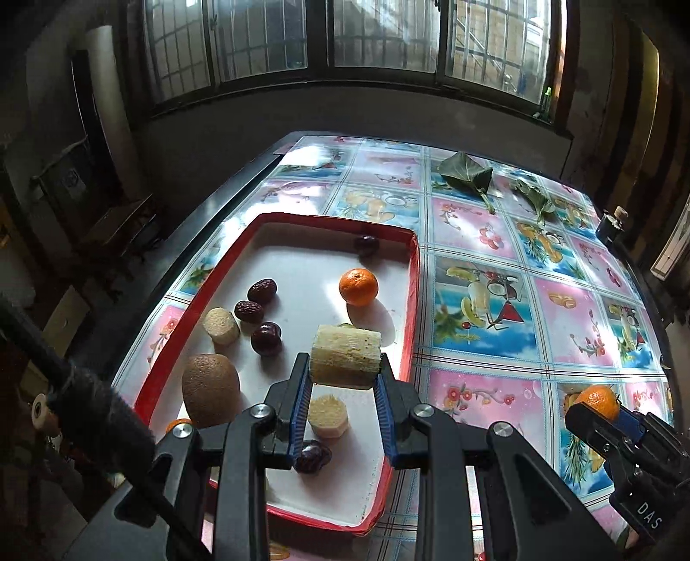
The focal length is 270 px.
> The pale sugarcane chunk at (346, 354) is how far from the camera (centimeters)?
That's 10.6 cm.
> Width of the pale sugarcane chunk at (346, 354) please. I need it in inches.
About 1.1 in, judging by the image.
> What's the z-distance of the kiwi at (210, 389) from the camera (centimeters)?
16.4 cm from the camera.
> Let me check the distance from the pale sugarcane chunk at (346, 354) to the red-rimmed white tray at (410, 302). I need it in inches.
My estimate is 5.8 in.
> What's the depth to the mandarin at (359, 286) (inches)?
I'd say 9.3 in.
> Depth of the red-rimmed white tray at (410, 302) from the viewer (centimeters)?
The camera is 23.8 cm from the red-rimmed white tray at (410, 302).
